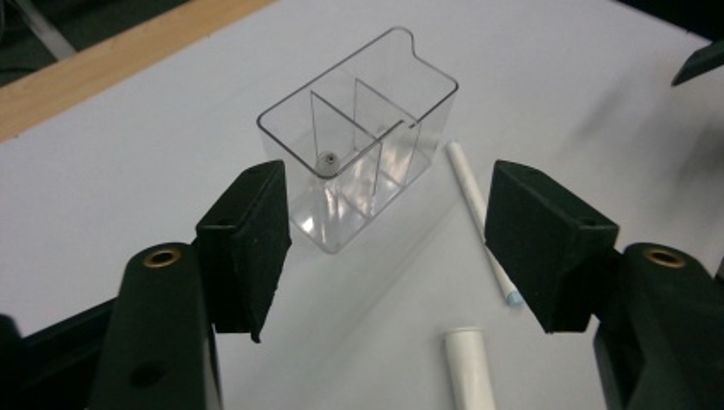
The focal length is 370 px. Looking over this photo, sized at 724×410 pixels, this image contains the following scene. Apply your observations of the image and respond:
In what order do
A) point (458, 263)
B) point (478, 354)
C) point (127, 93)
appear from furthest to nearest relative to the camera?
point (127, 93)
point (458, 263)
point (478, 354)

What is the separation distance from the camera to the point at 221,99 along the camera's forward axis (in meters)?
0.36

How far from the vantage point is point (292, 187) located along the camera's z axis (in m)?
0.23

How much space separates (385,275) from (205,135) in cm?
20.6

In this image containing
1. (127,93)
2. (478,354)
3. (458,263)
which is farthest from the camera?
(127,93)

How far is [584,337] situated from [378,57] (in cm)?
24.3

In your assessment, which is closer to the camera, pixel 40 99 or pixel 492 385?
pixel 492 385

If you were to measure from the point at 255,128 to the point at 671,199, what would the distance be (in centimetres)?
37.3

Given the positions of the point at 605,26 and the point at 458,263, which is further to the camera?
the point at 605,26

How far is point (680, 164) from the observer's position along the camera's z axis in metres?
0.34

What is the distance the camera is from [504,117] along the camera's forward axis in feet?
1.19

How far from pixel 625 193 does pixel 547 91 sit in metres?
0.13

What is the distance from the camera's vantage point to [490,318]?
0.26m

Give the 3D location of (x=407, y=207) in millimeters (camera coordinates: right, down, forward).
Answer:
(38, 3, 303)

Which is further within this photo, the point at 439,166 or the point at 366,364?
the point at 439,166

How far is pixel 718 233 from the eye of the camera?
0.983 ft

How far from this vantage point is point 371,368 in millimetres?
238

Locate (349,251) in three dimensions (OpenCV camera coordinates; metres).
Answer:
(-0.008, 0.036, 0.281)

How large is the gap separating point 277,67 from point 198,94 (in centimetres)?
8.5

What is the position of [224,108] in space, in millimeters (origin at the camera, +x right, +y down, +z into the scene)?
(-131, -92, 355)

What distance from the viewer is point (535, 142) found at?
1.132ft

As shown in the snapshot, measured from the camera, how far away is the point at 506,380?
23.8 centimetres

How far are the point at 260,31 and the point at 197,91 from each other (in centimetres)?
11.3
